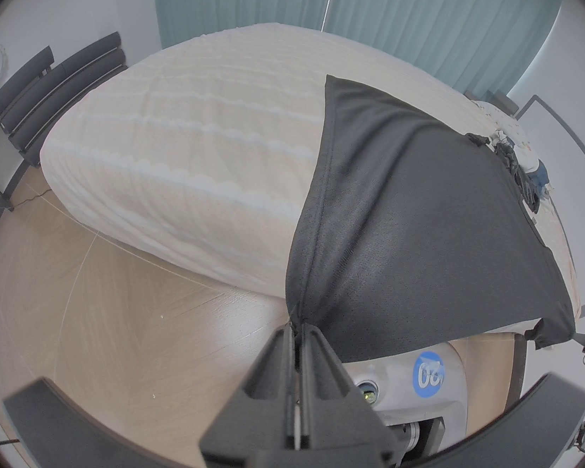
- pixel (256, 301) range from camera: 20.5 in
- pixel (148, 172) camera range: 6.5 in
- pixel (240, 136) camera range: 7.6 in
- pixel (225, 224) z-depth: 6.9 in
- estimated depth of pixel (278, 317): 20.3 in
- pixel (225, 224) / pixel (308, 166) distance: 4.1 in
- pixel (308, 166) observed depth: 7.4 in
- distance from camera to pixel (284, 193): 6.7 in
